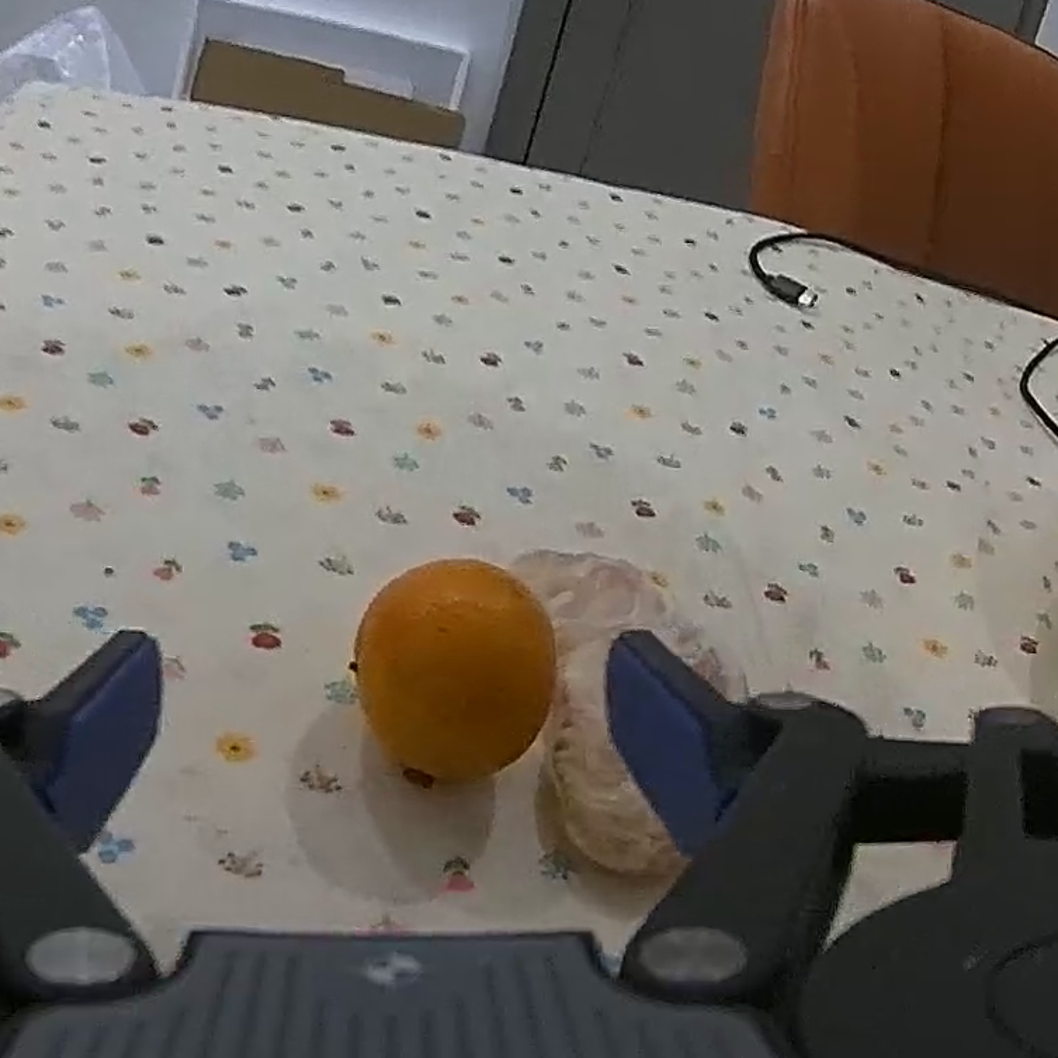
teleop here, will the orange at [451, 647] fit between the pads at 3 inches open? Yes
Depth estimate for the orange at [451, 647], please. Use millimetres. Approximately 188 millimetres
